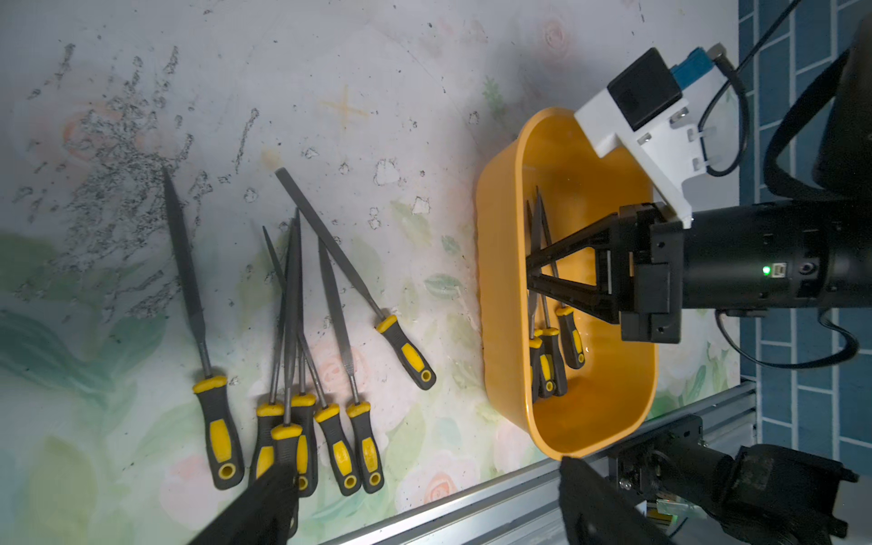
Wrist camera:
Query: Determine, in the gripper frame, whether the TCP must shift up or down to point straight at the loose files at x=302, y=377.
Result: Down.
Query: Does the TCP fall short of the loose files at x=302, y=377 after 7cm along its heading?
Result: Yes.
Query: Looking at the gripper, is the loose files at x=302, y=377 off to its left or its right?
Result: Left.
